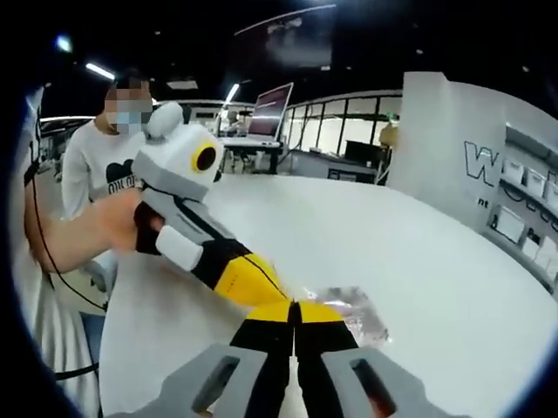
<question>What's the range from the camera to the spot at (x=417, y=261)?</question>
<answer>281 mm</answer>
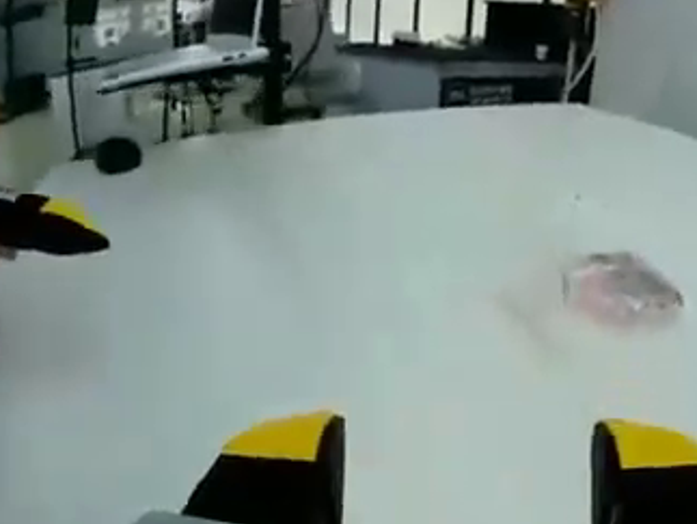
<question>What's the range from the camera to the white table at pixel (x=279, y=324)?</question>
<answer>290 mm</answer>
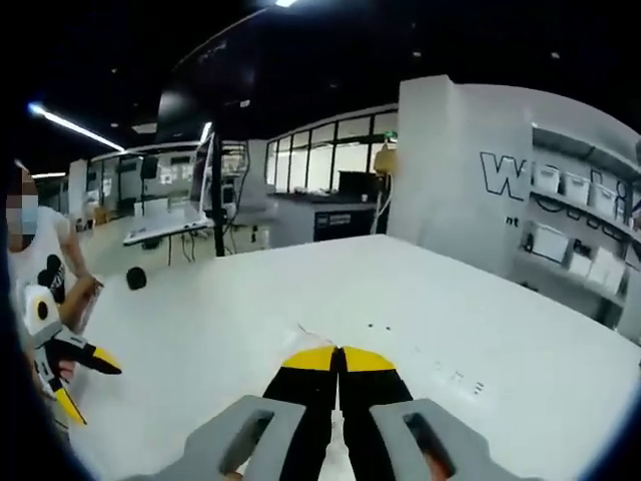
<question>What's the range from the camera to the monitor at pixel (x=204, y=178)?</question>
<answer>467 mm</answer>
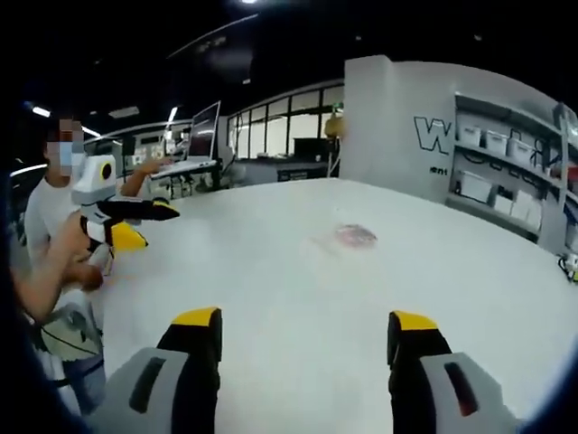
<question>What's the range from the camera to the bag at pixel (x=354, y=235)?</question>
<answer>412 mm</answer>
